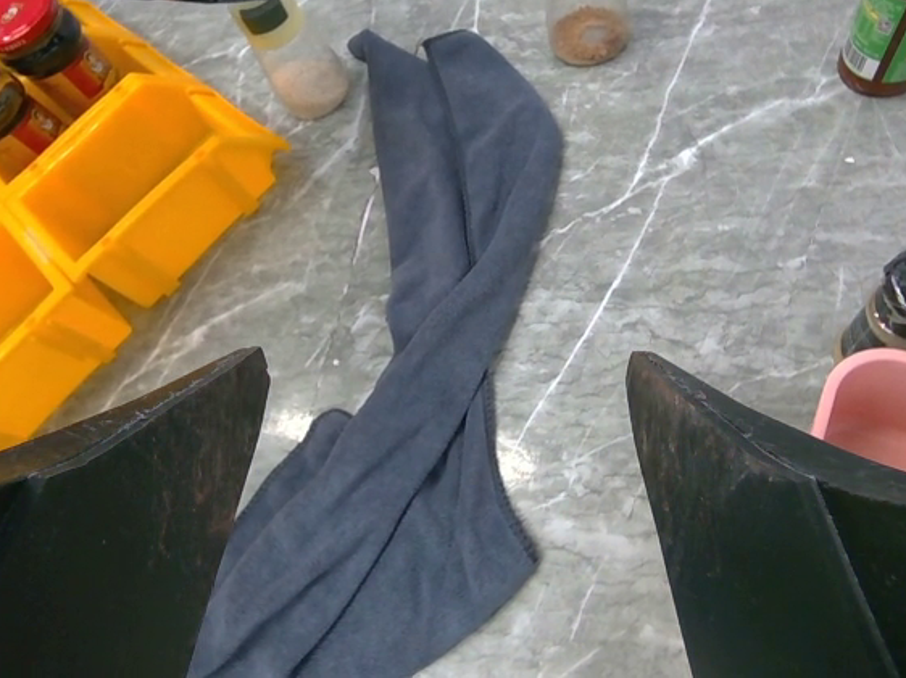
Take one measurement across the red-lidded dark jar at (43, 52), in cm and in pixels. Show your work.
Physical size ~ 6.0 cm
Edge pixels: (21, 74), (76, 20)
Size in the image = sqrt((76 - 21)**2 + (74 - 20)**2) = 77 px
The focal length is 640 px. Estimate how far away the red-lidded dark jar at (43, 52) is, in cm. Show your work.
Distance = focal length * physical size / size in the image = 640 * 6.0 / 77 = 49.9 cm
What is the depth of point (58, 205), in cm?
50.3
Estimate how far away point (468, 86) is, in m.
0.500
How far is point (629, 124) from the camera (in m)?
0.465
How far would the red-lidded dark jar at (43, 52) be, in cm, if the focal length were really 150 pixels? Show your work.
Distance = focal length * physical size / size in the image = 150 * 6.0 / 77 = 11.7 cm
